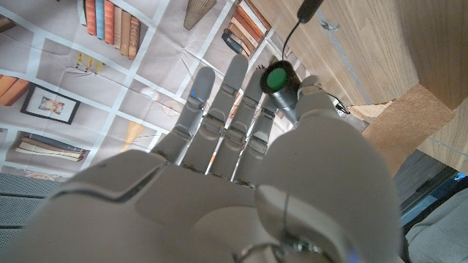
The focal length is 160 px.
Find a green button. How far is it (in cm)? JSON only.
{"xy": [276, 79], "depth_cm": 12.1}
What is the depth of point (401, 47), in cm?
27.5
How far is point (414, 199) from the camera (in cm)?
141.3
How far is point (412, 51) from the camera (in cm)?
26.7
